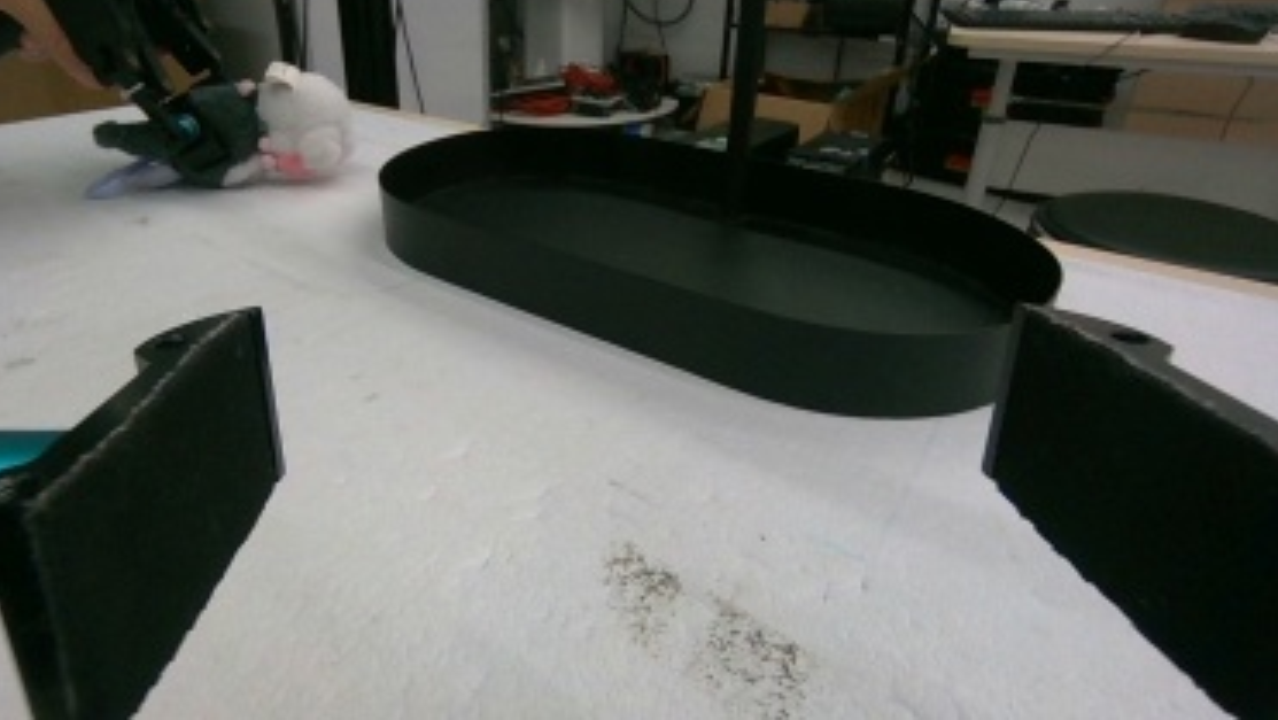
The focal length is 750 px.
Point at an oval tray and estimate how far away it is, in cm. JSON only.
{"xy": [828, 291], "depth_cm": 30.8}
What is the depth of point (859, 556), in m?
0.176
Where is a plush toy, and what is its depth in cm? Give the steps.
Pixel: (280, 118)
Edge pixels: (215, 85), (223, 184)
Size in pixels = √((223 - 215)² + (184 - 85)²) = 99 px
True size ≈ 5.5 cm
Distance = focal length × true size / size in pixels = 750 × 5.5 / 99 = 41.7 cm
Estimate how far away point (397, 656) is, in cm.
15.2
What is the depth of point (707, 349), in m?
0.243
